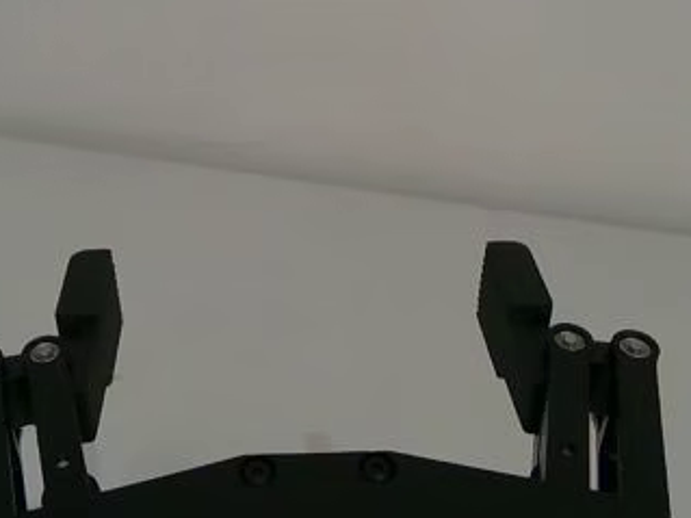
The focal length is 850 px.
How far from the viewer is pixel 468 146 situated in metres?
0.427

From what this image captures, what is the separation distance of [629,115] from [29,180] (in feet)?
0.947

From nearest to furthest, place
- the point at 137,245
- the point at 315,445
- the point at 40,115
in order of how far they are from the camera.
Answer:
the point at 315,445
the point at 137,245
the point at 40,115

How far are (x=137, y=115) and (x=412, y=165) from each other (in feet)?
0.486

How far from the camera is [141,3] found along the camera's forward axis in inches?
15.79

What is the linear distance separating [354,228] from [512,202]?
94 millimetres

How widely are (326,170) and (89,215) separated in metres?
0.127

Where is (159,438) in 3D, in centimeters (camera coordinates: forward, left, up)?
(29.2, 6.4, -6.1)

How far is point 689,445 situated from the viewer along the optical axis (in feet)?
1.045

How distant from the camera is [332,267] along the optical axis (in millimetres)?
375

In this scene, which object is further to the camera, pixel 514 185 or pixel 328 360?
pixel 514 185

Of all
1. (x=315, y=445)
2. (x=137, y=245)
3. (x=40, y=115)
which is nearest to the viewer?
(x=315, y=445)

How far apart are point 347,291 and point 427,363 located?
48 mm

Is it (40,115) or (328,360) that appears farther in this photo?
(40,115)

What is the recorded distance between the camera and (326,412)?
0.310 metres

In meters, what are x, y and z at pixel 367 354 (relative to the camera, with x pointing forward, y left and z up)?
(0.335, -0.007, -0.036)

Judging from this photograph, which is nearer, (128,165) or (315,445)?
(315,445)

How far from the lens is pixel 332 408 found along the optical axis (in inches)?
12.26

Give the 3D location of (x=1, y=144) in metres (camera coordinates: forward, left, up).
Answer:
(0.433, 0.183, 0.060)

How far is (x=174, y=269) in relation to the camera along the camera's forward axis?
0.362 m

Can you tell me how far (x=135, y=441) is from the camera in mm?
290

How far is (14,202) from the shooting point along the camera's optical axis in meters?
0.387

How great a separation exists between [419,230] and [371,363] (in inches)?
3.57
